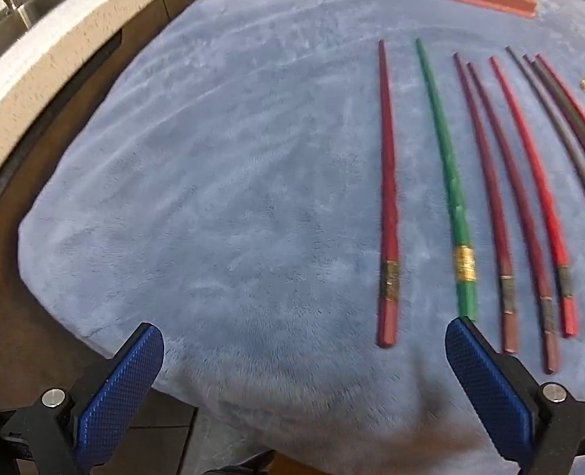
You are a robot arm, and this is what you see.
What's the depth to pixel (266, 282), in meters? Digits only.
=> 0.165
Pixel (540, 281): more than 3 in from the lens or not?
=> yes
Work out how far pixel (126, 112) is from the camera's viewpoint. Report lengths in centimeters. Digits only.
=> 23.2
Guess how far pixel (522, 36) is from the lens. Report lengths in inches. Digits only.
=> 10.4
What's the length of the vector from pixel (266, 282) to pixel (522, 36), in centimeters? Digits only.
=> 36.2
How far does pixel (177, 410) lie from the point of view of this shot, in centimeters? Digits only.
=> 64.8
